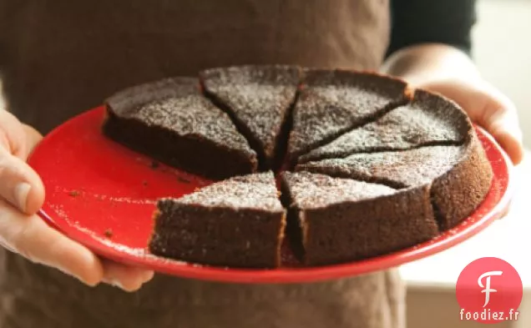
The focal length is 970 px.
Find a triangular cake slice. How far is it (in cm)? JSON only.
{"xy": [423, 168], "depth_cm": 59.5}
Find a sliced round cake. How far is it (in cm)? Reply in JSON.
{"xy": [327, 148], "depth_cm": 64.2}
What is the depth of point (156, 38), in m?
0.667
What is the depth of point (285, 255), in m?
0.550
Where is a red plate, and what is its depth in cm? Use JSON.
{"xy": [133, 187], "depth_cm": 61.6}
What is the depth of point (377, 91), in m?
0.702
